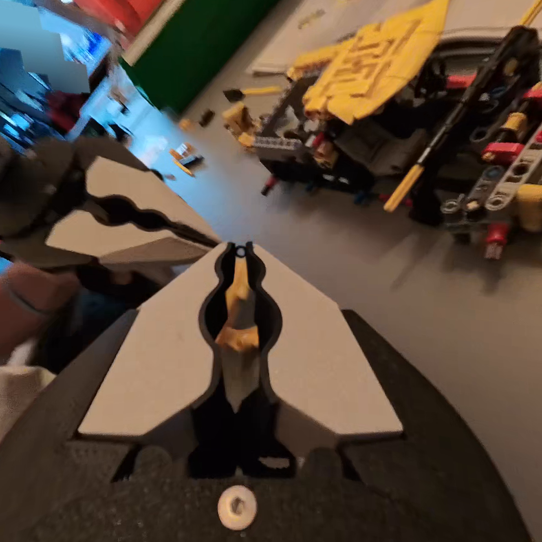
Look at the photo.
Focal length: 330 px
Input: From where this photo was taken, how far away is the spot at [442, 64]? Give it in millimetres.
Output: Its depth is about 181 mm.
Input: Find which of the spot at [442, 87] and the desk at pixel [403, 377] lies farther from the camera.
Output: The spot at [442, 87] lies farther out.
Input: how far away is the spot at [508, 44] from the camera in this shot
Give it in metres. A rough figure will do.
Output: It's about 0.16 m away.
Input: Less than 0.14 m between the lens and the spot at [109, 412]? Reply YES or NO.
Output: YES
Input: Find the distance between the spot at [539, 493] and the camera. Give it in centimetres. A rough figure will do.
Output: 11 cm from the camera.
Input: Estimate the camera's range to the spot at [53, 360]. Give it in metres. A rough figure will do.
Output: 0.32 m, roughly.
